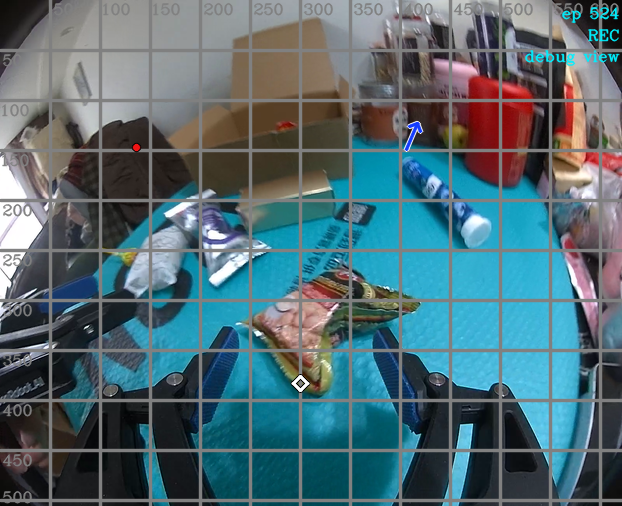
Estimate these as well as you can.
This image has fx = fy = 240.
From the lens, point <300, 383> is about 4.8 inches away.
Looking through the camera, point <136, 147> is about 24.9 inches away.
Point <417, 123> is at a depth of 12.6 inches.
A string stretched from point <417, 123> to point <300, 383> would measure 16.2 inches.
